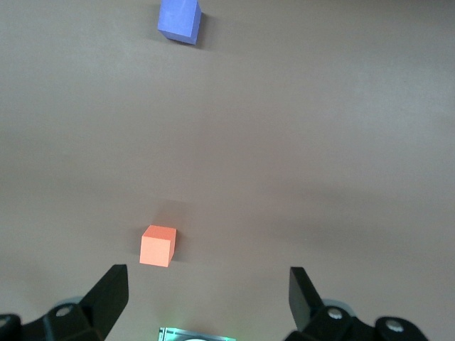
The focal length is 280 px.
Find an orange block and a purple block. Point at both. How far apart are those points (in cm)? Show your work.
Orange block: pixel (158, 246), depth ≈ 56.7 cm
Purple block: pixel (178, 20), depth ≈ 46.9 cm
Gap in the image plane ≈ 41.9 cm
Depth gap = 56.7 - 46.9 = 9.8 cm
Total distance = sqrt(gap in the image plane^2 + depth gap^2) = sqrt(41.9^2 + 9.8^2) = 43.0 cm
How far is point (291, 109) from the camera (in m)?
0.557
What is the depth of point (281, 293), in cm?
65.4
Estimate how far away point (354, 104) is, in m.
0.552
